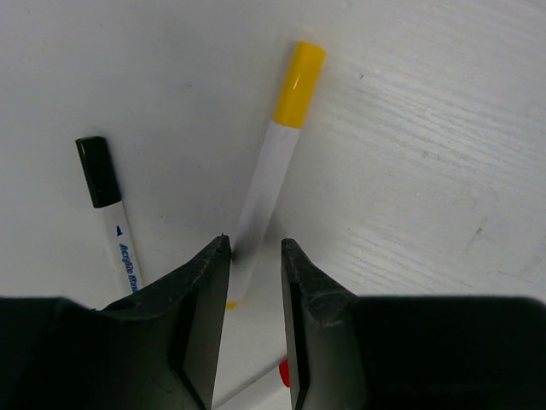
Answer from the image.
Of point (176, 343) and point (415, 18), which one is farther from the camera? point (415, 18)
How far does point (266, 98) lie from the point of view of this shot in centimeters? about 13.7 cm
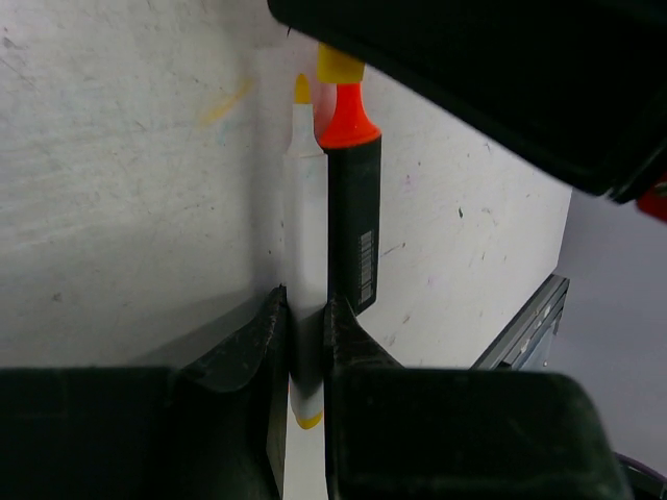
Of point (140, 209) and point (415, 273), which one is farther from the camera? point (415, 273)
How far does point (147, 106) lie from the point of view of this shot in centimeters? about 10.1 cm
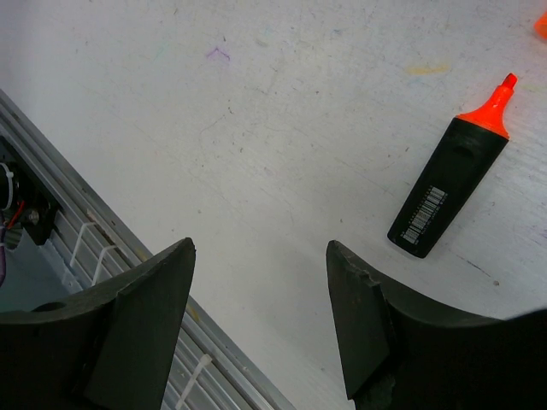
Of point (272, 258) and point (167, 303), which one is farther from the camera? point (272, 258)
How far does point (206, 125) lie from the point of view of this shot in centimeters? about 27.7 cm
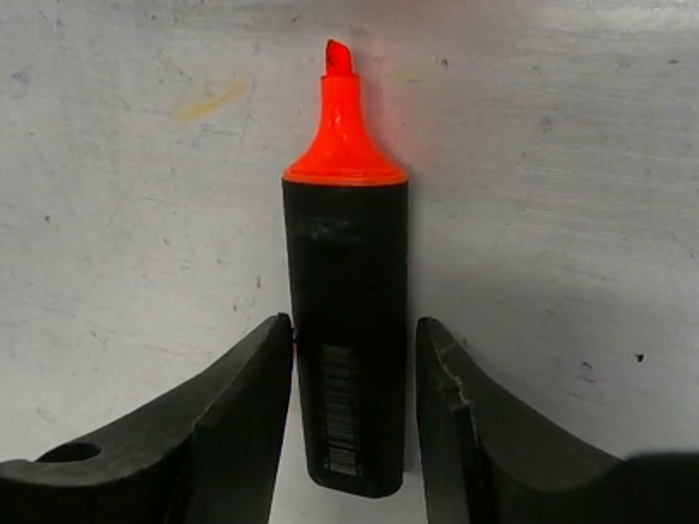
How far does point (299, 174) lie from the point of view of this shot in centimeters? about 13.7 cm
